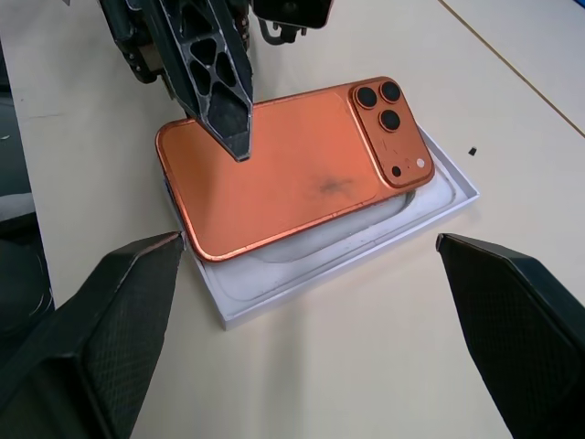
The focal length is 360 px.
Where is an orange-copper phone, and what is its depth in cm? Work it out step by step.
Pixel: (338, 150)
Endpoints: (273, 101), (319, 223)
Size in the image = √((319 - 273)² + (223 - 101)²) = 130 px
Real size ≈ 7.1 cm
Distance from the camera = focal length × real size / size in the image = 360 × 7.1 / 130 = 19.7 cm
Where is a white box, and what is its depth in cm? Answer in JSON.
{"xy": [252, 283], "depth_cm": 18.9}
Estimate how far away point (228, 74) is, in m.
0.11
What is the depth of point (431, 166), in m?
0.21
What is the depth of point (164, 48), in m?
0.10
